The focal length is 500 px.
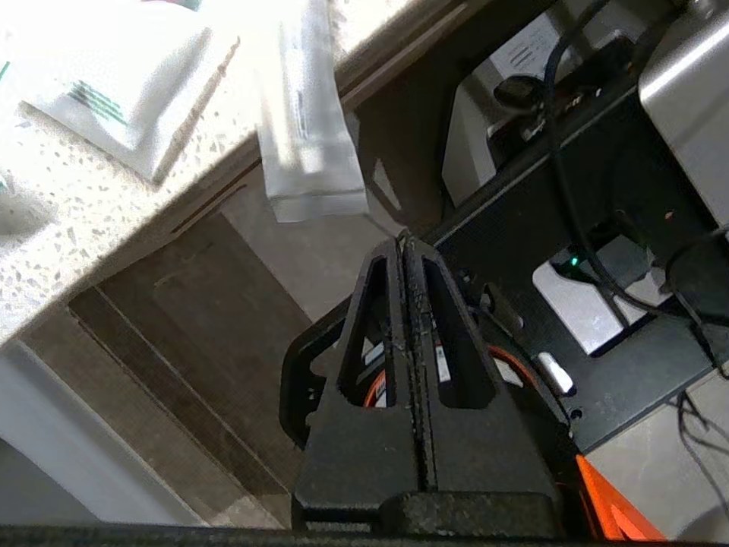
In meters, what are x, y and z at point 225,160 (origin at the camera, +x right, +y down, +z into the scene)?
(-0.061, -0.049, 0.216)

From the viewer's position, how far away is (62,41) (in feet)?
0.651

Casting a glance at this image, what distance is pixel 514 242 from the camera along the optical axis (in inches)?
9.59

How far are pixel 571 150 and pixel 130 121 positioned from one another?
19.4cm

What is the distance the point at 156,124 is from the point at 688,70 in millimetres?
228

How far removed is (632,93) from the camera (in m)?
0.223

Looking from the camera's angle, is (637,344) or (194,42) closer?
(194,42)

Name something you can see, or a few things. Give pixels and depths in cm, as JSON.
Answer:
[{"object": "slim wrapped stick", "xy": [307, 130], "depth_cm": 19.8}]

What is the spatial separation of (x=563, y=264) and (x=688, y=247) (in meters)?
0.061

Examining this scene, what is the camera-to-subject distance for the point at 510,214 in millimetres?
240

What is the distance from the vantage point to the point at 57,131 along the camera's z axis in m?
0.209

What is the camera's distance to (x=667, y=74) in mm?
218

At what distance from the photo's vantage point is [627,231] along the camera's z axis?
0.242 metres

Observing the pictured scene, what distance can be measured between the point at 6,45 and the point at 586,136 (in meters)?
0.252

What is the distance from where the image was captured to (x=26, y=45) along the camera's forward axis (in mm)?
201

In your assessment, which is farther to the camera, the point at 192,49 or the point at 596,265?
the point at 596,265

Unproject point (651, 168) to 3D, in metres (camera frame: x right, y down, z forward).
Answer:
(0.134, -0.049, 0.233)
